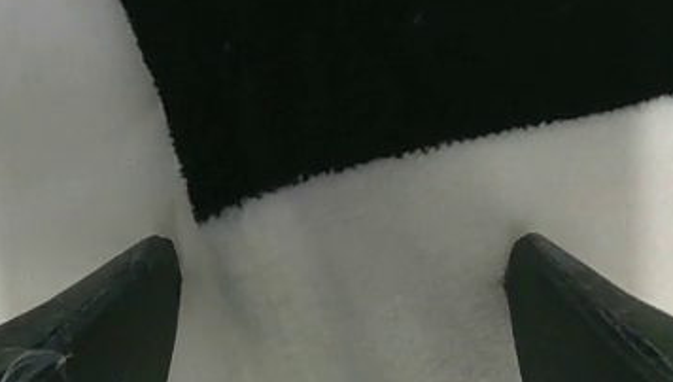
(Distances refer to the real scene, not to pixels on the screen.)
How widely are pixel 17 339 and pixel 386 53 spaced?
94mm

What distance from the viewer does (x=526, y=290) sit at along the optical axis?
13.6cm

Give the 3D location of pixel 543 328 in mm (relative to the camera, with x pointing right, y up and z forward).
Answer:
(31, -21, 125)

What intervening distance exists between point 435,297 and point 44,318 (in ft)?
0.27

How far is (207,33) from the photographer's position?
0.549 feet

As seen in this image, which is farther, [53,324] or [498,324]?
[498,324]

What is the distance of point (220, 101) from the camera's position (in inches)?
6.44

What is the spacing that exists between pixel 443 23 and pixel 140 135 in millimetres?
68

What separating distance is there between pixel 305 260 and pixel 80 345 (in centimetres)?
6.7

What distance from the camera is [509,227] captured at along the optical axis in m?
0.17

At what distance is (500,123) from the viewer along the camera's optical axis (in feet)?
0.54

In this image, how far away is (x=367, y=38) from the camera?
6.46 inches

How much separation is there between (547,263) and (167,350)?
65 mm

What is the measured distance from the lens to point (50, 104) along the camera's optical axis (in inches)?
6.99

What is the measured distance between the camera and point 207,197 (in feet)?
0.53

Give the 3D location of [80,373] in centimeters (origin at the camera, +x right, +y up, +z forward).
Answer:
(-3.0, -2.1, 9.7)

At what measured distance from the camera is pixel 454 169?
0.538 ft

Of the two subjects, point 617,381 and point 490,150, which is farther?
point 490,150

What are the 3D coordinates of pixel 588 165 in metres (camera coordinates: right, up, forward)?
(0.052, 0.005, 0.167)

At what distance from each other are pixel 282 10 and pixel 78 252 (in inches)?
2.66

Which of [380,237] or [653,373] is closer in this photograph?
[653,373]
